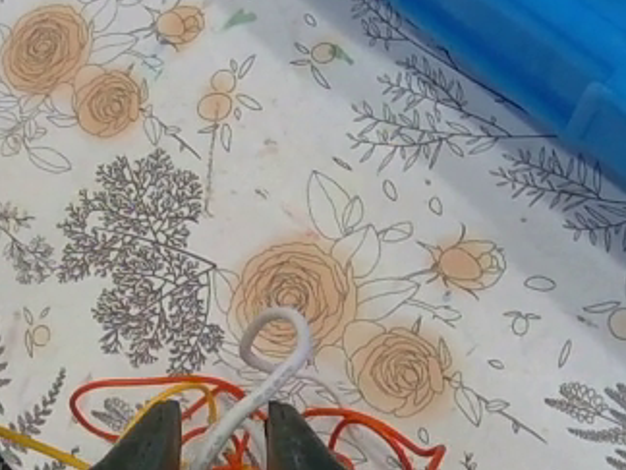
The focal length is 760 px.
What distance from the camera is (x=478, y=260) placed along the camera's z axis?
238mm

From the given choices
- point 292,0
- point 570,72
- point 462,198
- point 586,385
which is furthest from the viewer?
point 292,0

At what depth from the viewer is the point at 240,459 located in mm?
222

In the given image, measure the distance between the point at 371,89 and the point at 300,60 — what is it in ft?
0.093

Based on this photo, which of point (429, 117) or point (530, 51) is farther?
point (429, 117)

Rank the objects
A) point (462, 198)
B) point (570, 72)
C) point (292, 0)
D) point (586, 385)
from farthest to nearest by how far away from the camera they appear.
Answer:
point (292, 0) > point (462, 198) > point (586, 385) > point (570, 72)

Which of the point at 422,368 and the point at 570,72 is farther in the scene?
the point at 422,368

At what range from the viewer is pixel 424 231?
9.63 inches

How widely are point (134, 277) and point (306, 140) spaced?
0.075 metres

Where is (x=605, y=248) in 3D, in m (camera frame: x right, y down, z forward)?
(0.085, 0.005, 0.233)

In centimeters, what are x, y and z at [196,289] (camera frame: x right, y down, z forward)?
(-3.9, 1.8, 25.3)

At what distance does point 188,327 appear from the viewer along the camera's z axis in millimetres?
249

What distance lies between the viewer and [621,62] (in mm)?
191

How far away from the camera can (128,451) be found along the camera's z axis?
0.108m

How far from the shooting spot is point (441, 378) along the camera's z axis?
0.748ft

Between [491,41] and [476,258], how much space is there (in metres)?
0.062

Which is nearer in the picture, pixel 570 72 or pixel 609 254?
pixel 570 72

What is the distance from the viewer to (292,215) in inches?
10.04

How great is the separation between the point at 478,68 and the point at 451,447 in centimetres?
11.0

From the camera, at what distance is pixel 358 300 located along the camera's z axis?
241 millimetres

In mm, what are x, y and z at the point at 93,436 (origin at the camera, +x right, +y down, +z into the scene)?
(-73, 67, 242)

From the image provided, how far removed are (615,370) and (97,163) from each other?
0.607ft
